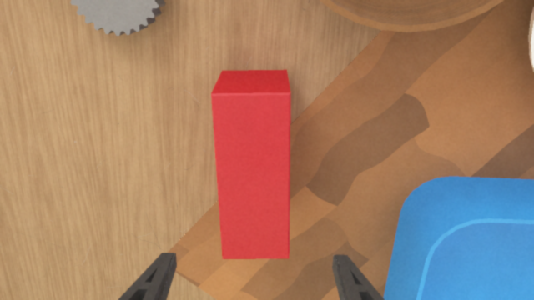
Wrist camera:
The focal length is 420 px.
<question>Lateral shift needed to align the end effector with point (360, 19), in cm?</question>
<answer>Right 4.8 centimeters</answer>
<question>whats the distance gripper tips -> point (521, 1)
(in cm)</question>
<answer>20.7 centimeters</answer>
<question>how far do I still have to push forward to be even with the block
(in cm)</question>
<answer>6.3 centimeters</answer>
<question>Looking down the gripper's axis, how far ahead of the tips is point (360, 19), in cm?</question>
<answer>6.4 centimeters</answer>
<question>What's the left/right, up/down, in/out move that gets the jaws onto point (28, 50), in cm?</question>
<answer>Left 13.6 centimeters; up 6.4 centimeters; forward 11.7 centimeters</answer>
